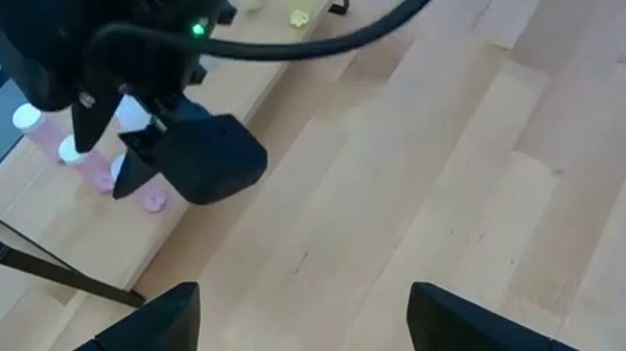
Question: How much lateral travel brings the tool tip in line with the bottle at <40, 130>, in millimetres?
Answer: 207 mm left

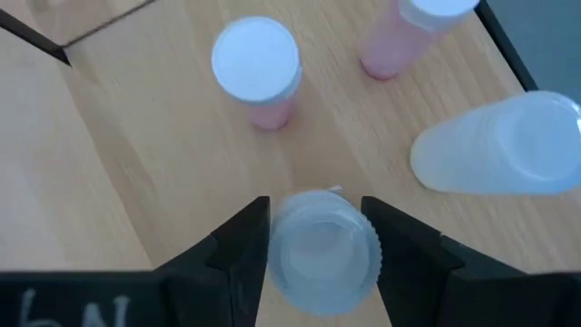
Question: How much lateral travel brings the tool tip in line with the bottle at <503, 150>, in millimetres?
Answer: 56 mm right

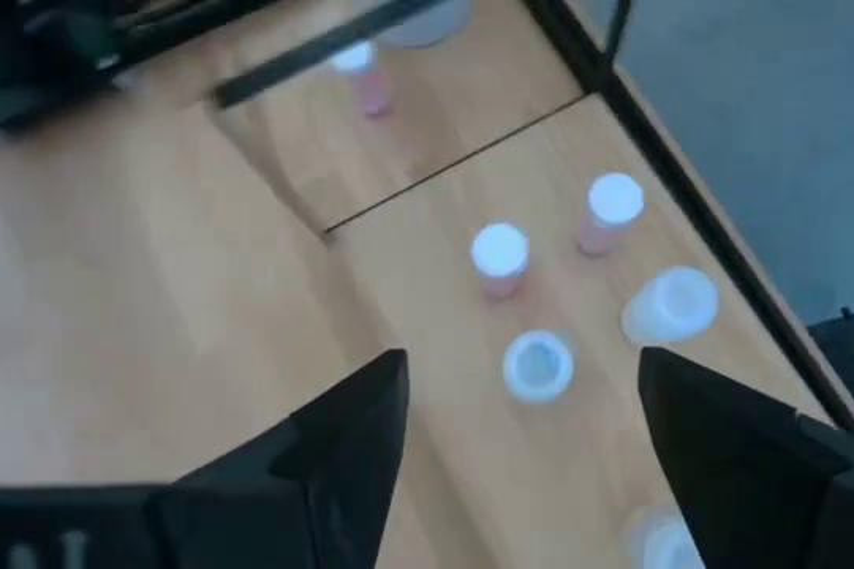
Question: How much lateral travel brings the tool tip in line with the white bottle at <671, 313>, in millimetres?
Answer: 82 mm right

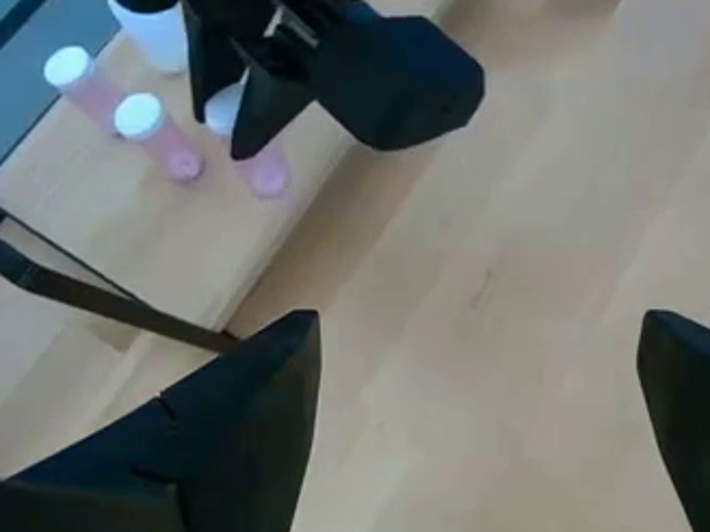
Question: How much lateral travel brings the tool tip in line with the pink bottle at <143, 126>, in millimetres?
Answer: 156 mm left

